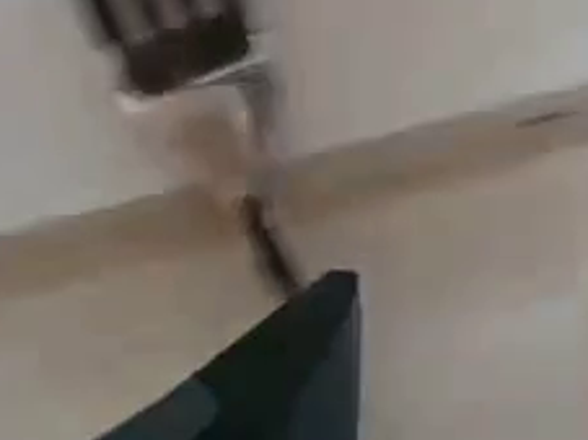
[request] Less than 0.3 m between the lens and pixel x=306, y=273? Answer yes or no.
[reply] Yes.
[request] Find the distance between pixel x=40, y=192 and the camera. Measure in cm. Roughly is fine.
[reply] That's 13 cm.
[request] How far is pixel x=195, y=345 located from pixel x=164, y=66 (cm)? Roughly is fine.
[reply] Somewhere around 4 cm.
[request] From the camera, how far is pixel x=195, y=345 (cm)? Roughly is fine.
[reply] Estimated at 14 cm.
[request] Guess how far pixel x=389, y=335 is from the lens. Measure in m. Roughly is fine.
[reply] 0.14 m.
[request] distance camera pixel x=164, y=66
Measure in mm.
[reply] That's 129 mm.
